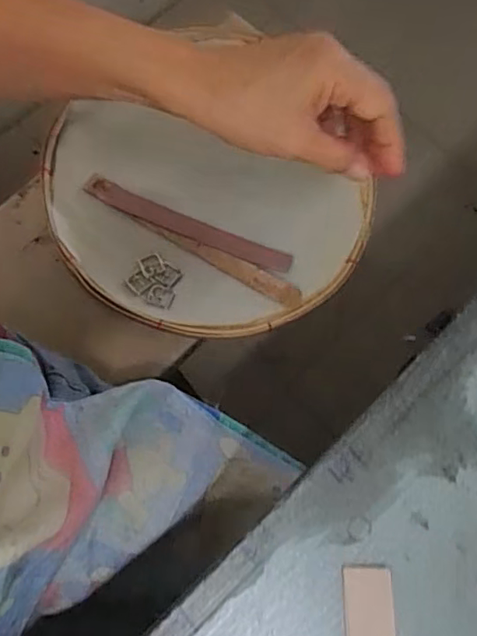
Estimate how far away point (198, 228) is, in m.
0.61
